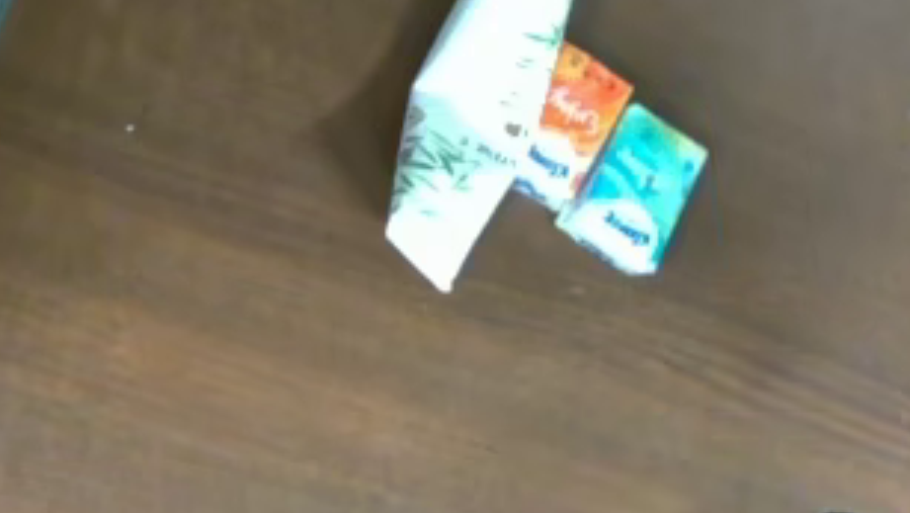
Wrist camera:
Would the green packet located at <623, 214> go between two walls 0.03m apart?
nope
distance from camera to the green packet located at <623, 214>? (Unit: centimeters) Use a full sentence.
In camera coordinates, the green packet located at <623, 214> has a depth of 48.8cm.
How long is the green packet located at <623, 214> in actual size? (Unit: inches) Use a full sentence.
Along its longest axis, the green packet located at <623, 214> measures 3.1in.
